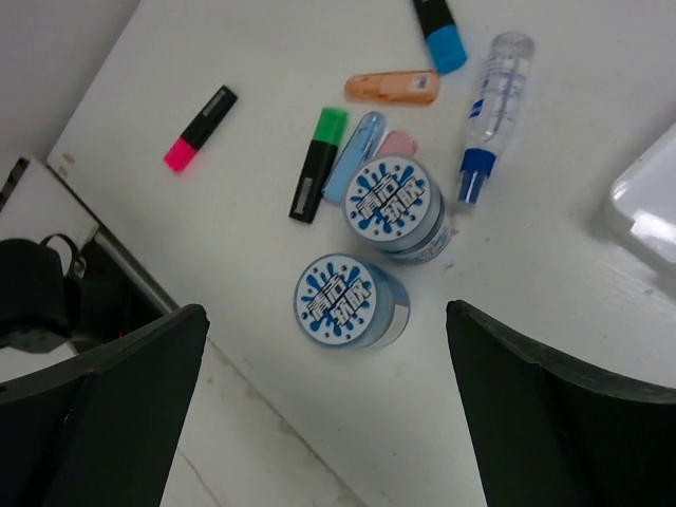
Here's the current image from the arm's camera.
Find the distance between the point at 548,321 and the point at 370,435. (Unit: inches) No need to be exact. Straight line: 6 inches.
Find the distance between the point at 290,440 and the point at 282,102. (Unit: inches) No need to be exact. Straight line: 12 inches.
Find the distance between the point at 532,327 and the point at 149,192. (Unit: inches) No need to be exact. Straight line: 16 inches.
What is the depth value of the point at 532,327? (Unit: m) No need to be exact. Roughly 0.28 metres from the viewpoint.
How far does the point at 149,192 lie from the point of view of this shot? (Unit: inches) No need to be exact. Looks like 18 inches.
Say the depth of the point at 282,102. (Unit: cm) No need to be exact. Its depth is about 41 centimetres.
